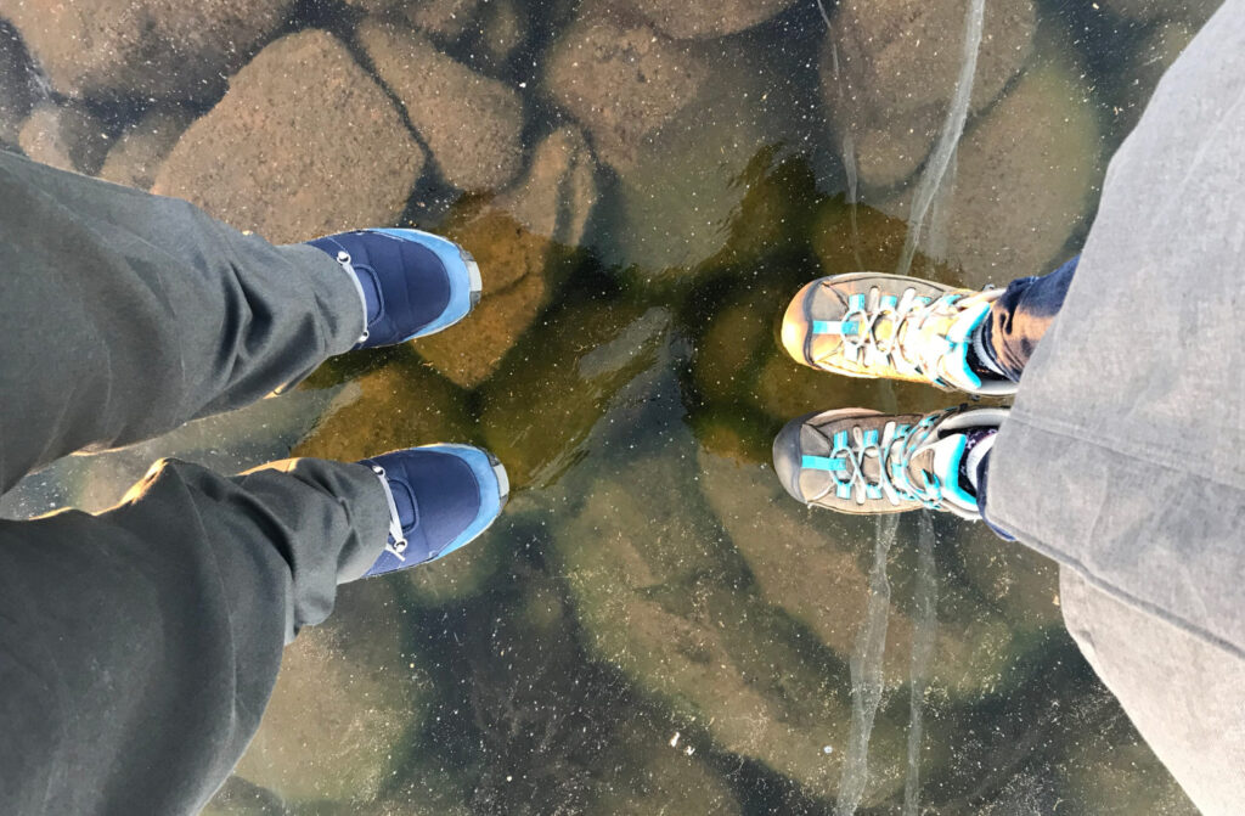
Width of the navy blue shoe @ <405, 281> please.
(A) 11.9 centimetres (B) 25.4 centimetres
(A)
For a two-finger grasp, how wide is the grey hiking boot @ <885, 459>?
(A) 9.9 centimetres (B) 19.1 centimetres (C) 5.1 centimetres (D) 37.0 centimetres
(A)
distance camera the submerged rock @ <705, 626>
(A) 132.4 centimetres (B) 93.0 centimetres (C) 65.4 centimetres
(B)
How long is the submerged rock @ <705, 626> at its longest point?
(A) 31.0 centimetres (B) 46.1 centimetres
(B)
What is the distance between the camera and the grey hiking boot @ <885, 459>?
(A) 85.1 centimetres (B) 157.3 centimetres
(A)
Give me the depth of the navy blue shoe @ <405, 281>.
(A) 53.3 centimetres (B) 82.9 centimetres
(B)
